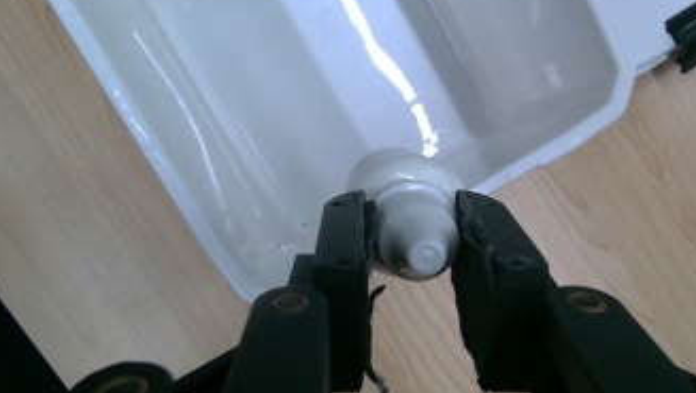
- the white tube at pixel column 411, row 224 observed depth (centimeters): 10.0
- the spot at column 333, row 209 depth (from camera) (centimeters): 10.7
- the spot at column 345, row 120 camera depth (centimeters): 29.6
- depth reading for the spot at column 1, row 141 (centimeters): 29.3
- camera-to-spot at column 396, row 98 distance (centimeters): 29.6
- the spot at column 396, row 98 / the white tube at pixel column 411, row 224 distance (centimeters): 20.9
